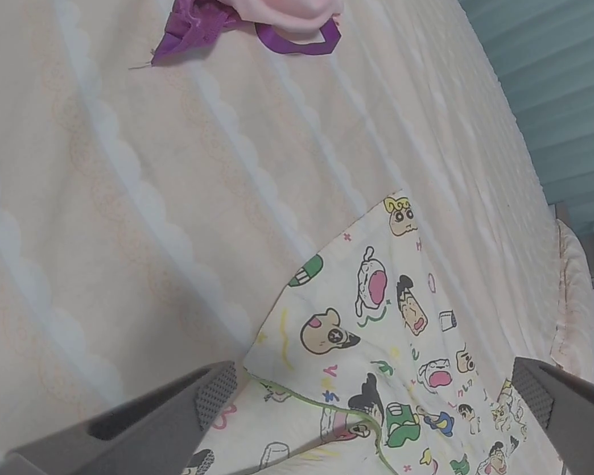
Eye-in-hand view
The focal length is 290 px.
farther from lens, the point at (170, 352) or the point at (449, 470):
The point at (449, 470).
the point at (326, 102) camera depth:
266mm.
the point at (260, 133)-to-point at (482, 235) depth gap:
195mm.
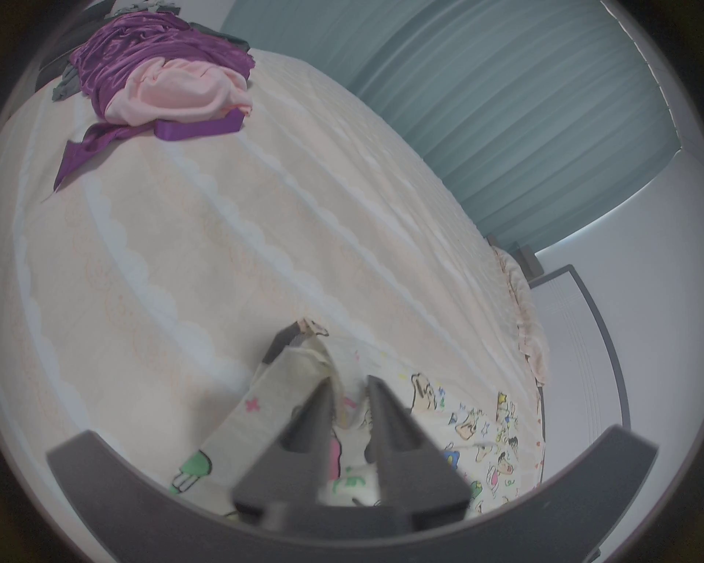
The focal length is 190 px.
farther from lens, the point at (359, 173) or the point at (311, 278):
The point at (359, 173).
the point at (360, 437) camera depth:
99mm.
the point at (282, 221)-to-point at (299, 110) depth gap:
106mm.
